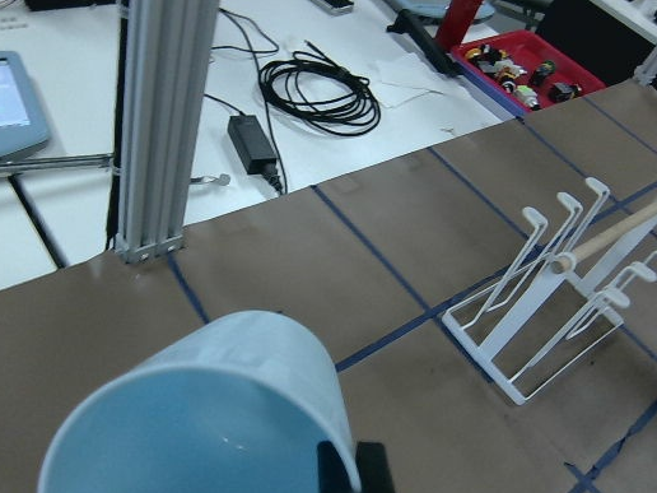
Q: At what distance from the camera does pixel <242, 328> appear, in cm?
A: 19.2 cm.
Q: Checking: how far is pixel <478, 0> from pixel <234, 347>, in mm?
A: 1281 mm.
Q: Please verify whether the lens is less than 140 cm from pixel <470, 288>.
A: Yes.
